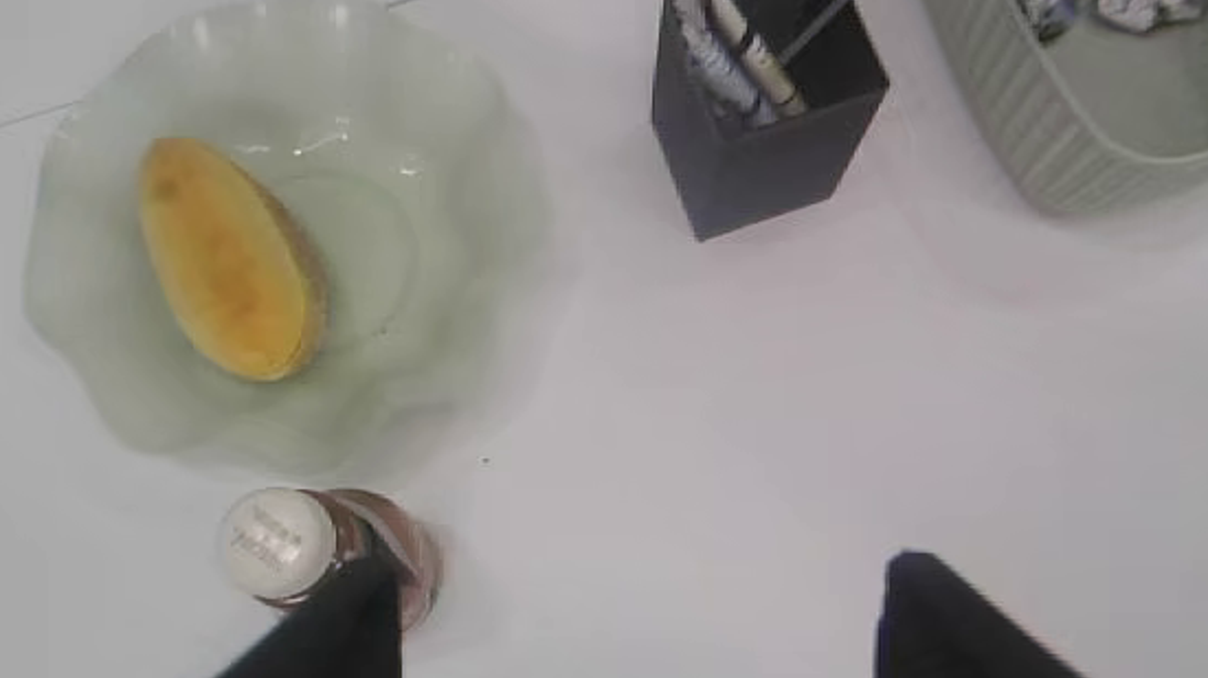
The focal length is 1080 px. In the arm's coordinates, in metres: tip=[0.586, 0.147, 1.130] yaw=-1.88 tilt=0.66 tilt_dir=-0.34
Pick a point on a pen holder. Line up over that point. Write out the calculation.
Pen holder: at (736, 174)
Spot straight below the gripper: (600, 665)
Gap right in the image ≈ 0.054 m
Gap up in the image ≈ 0.200 m
Image right, in the arm's axes = (cos(yaw), sin(yaw)) = (cos(-1.88), sin(-1.88)) = (-0.304, -0.953)
Image up, in the arm's axes = (-sin(yaw), cos(yaw)) = (0.953, -0.304)
Move = gap right · image right + gap up · image up = 0.054 · (-0.304, -0.953) + 0.200 · (0.953, -0.304) = (0.174, -0.112) m
Target = tip + move = (0.586, 0.147) + (0.174, -0.112) = (0.760, 0.035) m
Length of the move = √(0.174² + (-0.112)²) = 0.207 m
Lined up before the move (within 0.02 m)? 0.207 ≥ 0.02, so no
